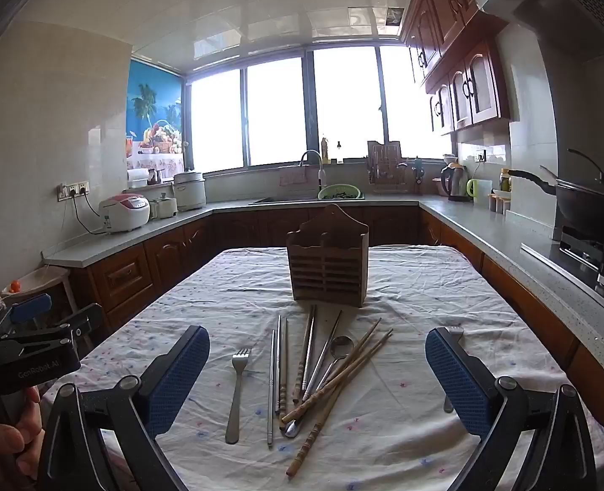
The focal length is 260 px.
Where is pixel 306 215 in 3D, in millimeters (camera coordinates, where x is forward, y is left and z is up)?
(1688, -31, 197)

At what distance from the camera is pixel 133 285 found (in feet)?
3.569

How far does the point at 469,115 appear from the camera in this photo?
108.0cm

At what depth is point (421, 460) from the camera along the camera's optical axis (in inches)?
6.41

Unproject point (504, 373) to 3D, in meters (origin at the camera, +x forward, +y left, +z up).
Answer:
(0.236, -0.268, -0.171)

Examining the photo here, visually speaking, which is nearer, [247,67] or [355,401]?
[355,401]

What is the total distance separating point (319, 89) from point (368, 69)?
515 mm

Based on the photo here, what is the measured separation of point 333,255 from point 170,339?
336 mm

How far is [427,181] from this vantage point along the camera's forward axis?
1824 millimetres

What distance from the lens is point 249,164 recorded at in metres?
2.445

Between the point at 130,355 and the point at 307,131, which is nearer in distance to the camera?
the point at 130,355

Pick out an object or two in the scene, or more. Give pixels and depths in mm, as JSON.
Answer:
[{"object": "table", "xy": [416, 283], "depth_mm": 538}, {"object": "wooden holder", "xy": [327, 267], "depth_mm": 482}]

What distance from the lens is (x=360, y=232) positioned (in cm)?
50.0

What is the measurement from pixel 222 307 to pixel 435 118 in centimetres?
203.8

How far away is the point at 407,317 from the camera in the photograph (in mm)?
420

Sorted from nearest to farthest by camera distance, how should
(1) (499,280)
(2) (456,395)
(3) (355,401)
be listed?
(2) (456,395) < (3) (355,401) < (1) (499,280)

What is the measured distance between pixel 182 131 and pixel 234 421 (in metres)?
2.841

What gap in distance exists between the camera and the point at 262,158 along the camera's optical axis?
7.956 ft
